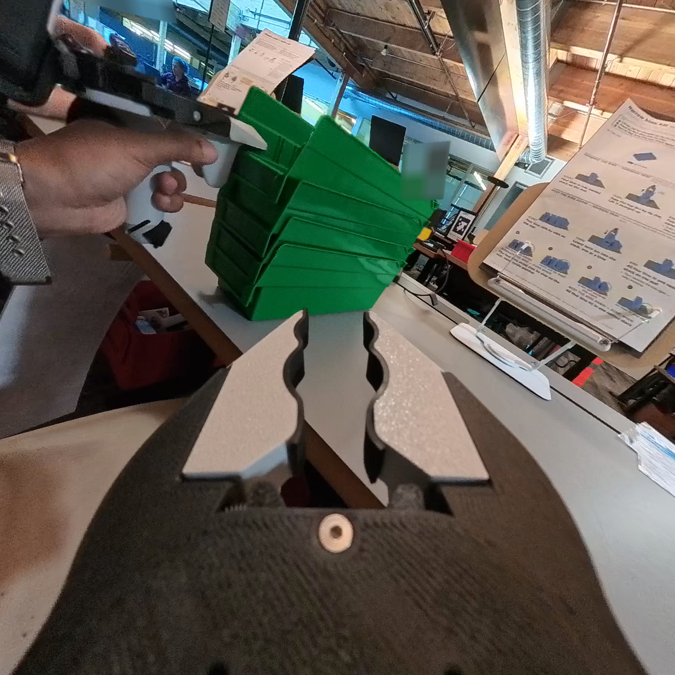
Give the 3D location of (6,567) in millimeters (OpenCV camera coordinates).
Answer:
(-202, 140, 173)

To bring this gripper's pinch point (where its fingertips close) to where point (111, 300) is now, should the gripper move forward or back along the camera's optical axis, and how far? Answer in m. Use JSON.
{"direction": "forward", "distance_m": 0.525}

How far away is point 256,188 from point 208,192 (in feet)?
1.665

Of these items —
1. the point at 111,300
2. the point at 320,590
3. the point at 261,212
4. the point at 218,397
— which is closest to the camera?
the point at 320,590

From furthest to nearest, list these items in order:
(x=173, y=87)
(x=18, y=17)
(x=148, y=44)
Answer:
(x=148, y=44) > (x=173, y=87) > (x=18, y=17)

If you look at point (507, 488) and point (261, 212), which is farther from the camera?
point (261, 212)

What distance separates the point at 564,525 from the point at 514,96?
6.399m

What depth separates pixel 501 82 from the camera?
3.952 meters

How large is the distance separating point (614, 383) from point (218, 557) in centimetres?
638.4

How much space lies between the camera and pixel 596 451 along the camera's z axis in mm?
451

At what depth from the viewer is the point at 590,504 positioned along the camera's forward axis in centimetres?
32.5

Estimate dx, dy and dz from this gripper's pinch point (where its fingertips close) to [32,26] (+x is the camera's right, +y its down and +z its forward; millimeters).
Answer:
(-164, -153, 0)

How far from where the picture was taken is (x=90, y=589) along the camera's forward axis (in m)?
0.046

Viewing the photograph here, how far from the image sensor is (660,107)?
3683 millimetres

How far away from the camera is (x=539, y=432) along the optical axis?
1.369 feet

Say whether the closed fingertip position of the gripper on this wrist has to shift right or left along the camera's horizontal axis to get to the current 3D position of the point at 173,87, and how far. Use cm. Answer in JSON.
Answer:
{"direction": "left", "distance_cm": 219.5}

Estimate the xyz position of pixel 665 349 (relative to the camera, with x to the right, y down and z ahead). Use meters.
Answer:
(0.514, 0.019, 0.444)

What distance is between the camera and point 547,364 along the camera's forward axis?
11.834 ft

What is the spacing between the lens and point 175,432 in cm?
7.2

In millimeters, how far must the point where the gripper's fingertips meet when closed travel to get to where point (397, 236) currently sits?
284

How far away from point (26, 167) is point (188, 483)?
224 mm

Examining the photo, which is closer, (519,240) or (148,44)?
(519,240)

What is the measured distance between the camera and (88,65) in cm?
16.6

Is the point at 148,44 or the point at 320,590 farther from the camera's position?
the point at 148,44

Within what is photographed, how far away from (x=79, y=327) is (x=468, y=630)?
2.770ft

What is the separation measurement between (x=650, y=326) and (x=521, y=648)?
2.075 feet

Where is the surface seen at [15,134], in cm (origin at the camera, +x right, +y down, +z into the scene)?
(-61.1, -38.5, 53.7)
